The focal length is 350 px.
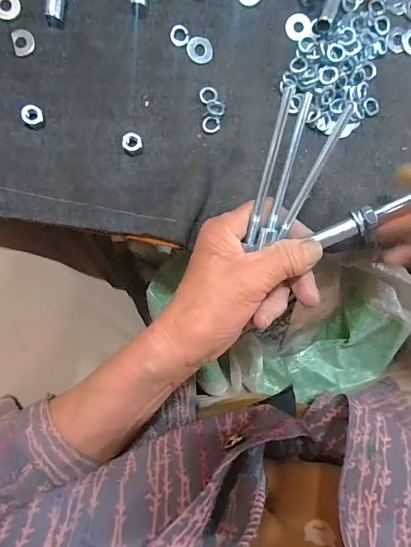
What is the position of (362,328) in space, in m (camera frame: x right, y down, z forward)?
(0.162, 0.057, 0.359)

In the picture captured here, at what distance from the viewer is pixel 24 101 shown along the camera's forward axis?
0.802ft

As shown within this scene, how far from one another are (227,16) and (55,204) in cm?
18.7

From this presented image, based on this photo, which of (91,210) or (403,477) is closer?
(403,477)

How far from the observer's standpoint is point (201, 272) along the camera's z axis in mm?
216

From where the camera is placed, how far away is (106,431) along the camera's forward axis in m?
0.235

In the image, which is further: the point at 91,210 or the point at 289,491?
the point at 91,210

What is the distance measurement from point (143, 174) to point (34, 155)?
0.076 m

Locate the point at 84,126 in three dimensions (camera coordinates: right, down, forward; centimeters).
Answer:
(-8.5, -10.4, 24.9)

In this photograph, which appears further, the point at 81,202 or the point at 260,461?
the point at 81,202

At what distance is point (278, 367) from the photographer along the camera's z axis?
1.301 feet

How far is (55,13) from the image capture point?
0.244m

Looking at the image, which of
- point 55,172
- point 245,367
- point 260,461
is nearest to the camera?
point 260,461

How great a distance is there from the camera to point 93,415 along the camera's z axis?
0.227 meters

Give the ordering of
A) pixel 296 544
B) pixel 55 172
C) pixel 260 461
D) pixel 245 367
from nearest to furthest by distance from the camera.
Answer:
pixel 296 544, pixel 260 461, pixel 55 172, pixel 245 367

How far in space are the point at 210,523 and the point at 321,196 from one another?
0.223 m

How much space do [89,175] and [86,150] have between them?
18mm

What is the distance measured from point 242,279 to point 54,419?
0.154m

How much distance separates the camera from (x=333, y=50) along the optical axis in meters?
0.253

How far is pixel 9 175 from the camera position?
244 millimetres

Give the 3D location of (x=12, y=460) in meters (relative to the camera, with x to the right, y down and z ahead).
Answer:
(-0.120, 0.117, 0.225)

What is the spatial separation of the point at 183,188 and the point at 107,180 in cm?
5.3

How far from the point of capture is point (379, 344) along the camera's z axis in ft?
1.202
